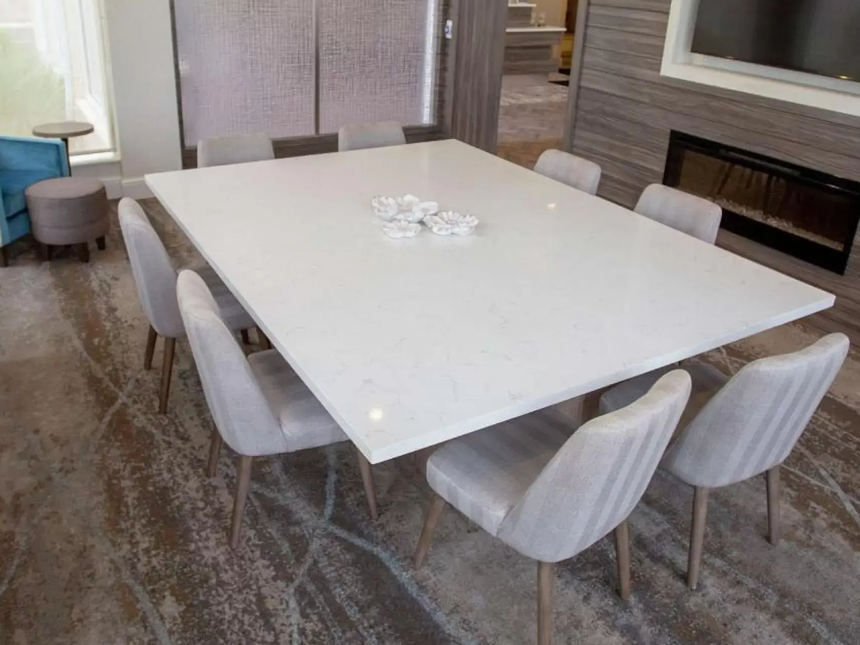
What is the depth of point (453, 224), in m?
2.61
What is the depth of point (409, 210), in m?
2.74
